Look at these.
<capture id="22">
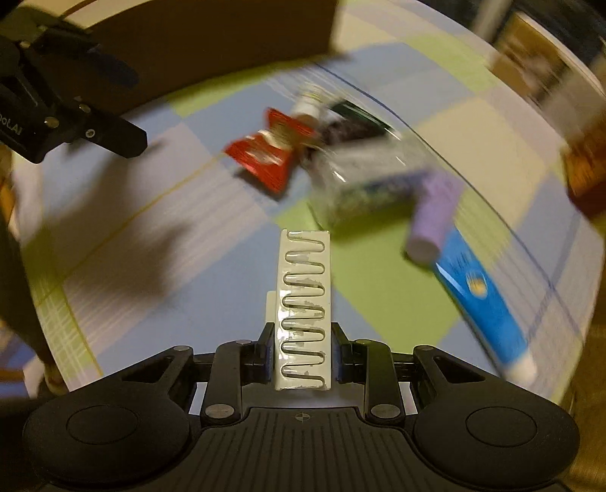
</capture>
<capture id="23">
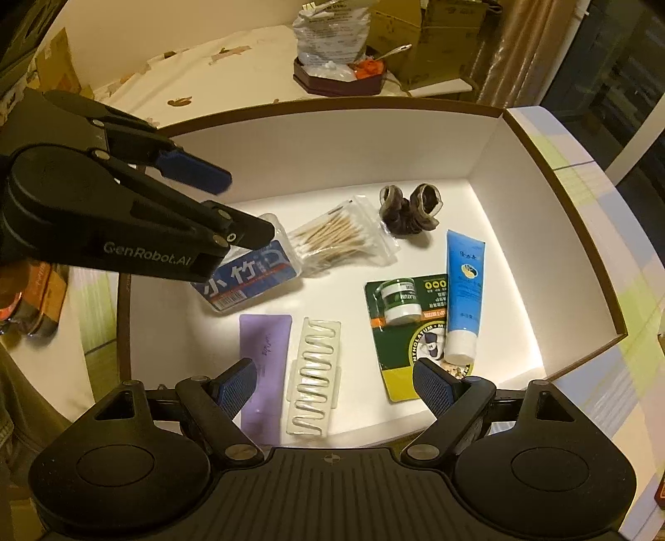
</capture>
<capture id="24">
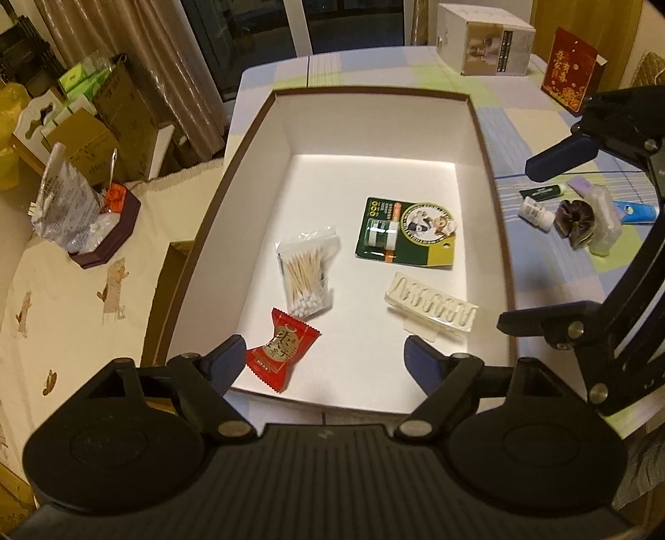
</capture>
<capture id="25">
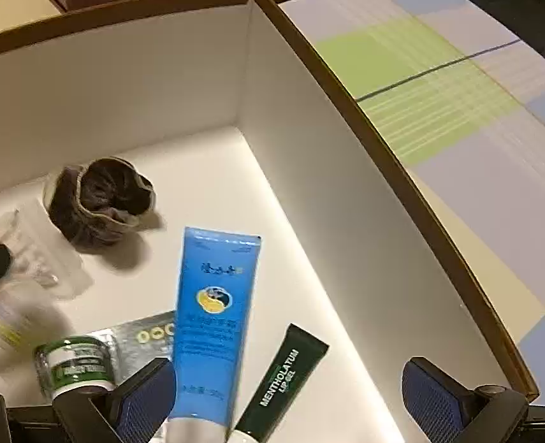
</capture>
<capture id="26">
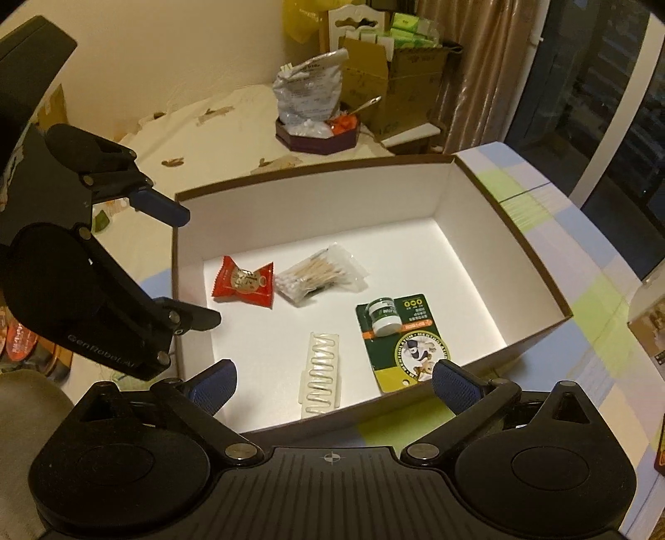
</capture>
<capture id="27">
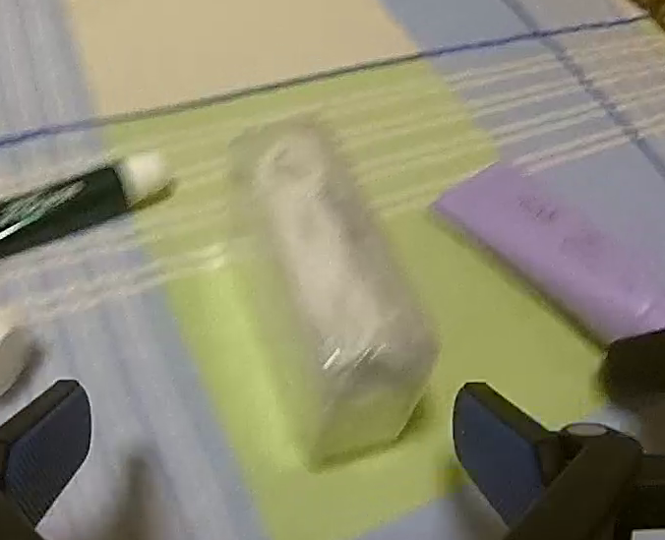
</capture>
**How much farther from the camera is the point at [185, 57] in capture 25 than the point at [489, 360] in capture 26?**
0.041 m

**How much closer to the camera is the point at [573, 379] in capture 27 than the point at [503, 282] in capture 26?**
0.077 m

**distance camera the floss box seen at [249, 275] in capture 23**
0.231 m

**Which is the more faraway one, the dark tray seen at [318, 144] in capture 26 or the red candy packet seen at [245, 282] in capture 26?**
the dark tray

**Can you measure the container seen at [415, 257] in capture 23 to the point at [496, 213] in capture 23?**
0.112 m

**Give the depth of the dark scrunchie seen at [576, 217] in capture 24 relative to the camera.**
0.295 m

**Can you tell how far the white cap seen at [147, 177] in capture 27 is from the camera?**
0.238 m

